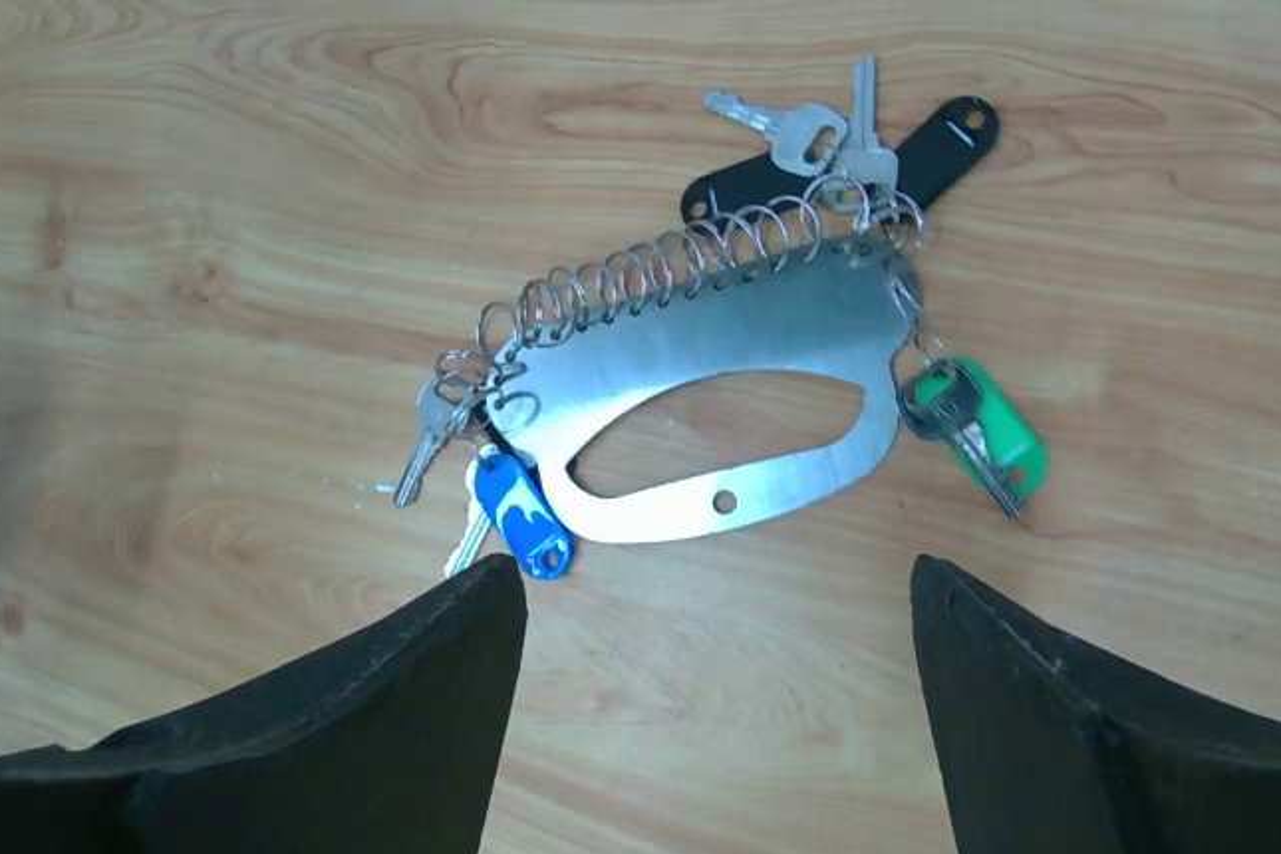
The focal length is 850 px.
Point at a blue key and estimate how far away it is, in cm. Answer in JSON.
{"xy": [513, 501], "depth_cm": 29.7}
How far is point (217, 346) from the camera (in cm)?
34.6
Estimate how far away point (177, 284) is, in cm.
35.4
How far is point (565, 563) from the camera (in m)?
0.294
